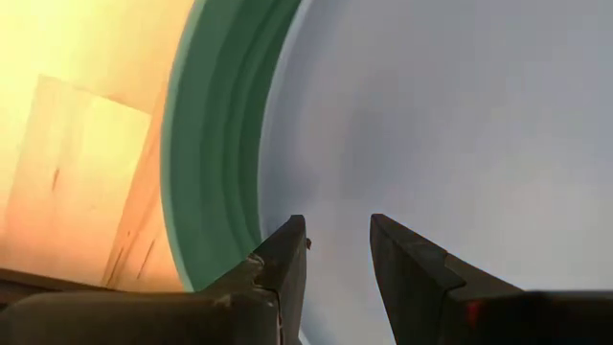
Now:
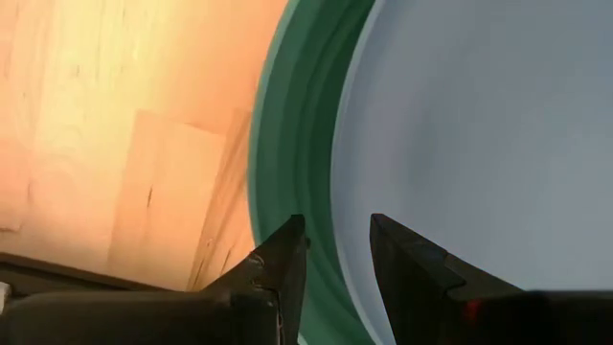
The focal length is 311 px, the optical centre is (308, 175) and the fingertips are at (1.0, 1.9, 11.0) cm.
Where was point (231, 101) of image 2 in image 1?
[159, 73]
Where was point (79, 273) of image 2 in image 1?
out of view
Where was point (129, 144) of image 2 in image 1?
[29, 115]
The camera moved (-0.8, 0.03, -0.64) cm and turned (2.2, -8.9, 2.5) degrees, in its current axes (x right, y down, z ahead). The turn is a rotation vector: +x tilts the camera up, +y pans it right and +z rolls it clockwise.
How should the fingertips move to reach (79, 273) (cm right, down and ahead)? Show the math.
Same point in image 1: out of view, so can't triangulate
Depth ≈ 16.6 cm
Right of the camera ≈ -12.4 cm
Down from the camera ≈ 5.3 cm
Offset = (right, down, depth) − fingertips = (-12.4, 5.3, 16.6) − (1.0, 1.9, 11.0) = (-13.4, 3.4, 5.6) cm
Between the fingers? no
